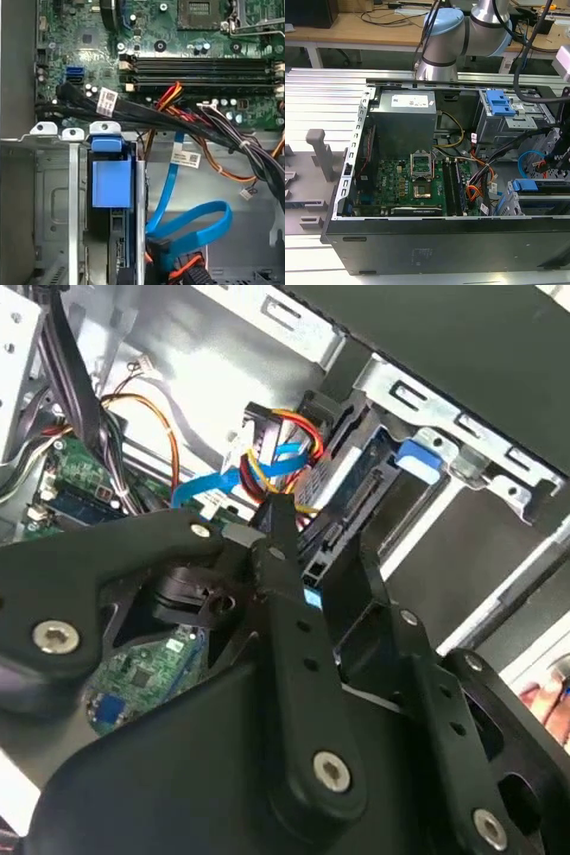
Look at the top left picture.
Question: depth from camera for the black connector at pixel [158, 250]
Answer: approx. 21.3cm

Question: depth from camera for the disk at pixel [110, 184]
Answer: approx. 19.2cm

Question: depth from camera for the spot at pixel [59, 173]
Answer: approx. 34.3cm

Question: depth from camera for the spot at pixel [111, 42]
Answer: approx. 33.8cm

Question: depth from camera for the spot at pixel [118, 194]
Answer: approx. 19.2cm

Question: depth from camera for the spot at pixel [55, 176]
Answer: approx. 34.3cm

